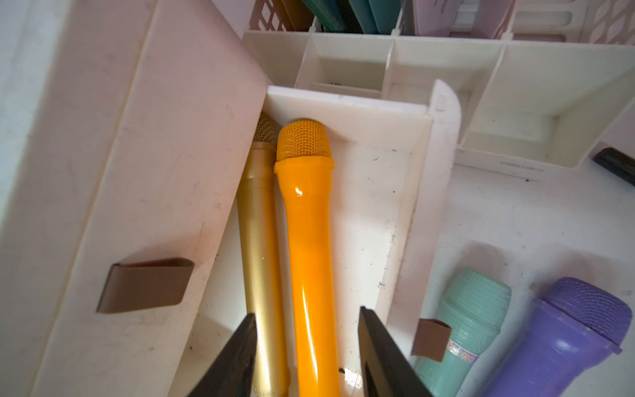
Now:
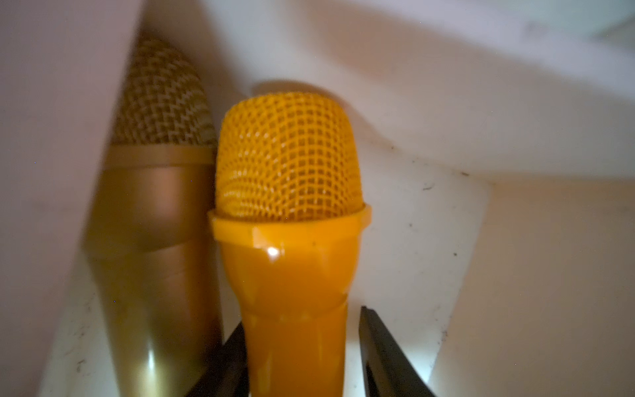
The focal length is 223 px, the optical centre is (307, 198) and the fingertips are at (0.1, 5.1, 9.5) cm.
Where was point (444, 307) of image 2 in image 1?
[391, 221]
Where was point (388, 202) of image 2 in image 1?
[355, 168]
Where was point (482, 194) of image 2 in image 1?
[404, 159]
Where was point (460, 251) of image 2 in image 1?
[396, 190]
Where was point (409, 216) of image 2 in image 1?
[367, 174]
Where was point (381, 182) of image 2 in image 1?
[351, 158]
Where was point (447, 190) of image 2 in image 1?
[386, 159]
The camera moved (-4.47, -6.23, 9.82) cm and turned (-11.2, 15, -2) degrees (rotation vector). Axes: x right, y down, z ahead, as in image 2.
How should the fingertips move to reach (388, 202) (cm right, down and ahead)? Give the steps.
In image 1: (355, 168)
Lens distortion: small
With the camera's turn undone = (355, 168) rotated by (11.2, -15, 2) degrees = (298, 124)
Parallax in x = 298 - 388 = -90 px
Pixels from centre = 298 - 307 = -9 px
Depth = (focal length * move right - pixels from centre * move ahead) / parallax = (223 * (-4.47) - (-9) * 9.82) / (-90) = (-996.81 - (-88.38)) / (-90) = -908.43 / (-90) = 10.1 cm
Right of the camera = (x - centre x) * depth / focal length = (388 - 307) * 10.1 / 223 = 3.7 cm
Down from the camera = (y - centre y) * depth / focal length = (202 - 198) * 10.1 / 223 = 0.2 cm
From the fingertips = (right, down, depth) - fingertips = (3.7, 0.2, 10.1) - (0.1, 5.1, 9.5) = (3.6, -4.9, 0.6) cm
Would the fingertips close on that exact spot? no
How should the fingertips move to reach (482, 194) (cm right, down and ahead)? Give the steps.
In image 1: (404, 159)
Lens distortion: small
With the camera's turn undone = (404, 159) rotated by (11.2, -15, 2) degrees = (345, 119)
Parallax in x = 345 - 482 = -137 px
Pixels from centre = 345 - 307 = 38 px
Depth = (focal length * move right - pixels from centre * move ahead) / parallax = (223 * (-4.47) - 38 * 9.82) / (-137) = (-996.81 - 373.16) / (-137) = -1369.97 / (-137) = 10.0 cm
Right of the camera = (x - centre x) * depth / focal length = (482 - 307) * 10.0 / 223 = 7.8 cm
Down from the camera = (y - centre y) * depth / focal length = (194 - 198) * 10.0 / 223 = -0.2 cm
From the fingertips = (right, down, depth) - fingertips = (7.8, -0.2, 10.0) - (0.1, 5.1, 9.5) = (7.7, -5.3, 0.5) cm
Would the fingertips close on that exact spot? no
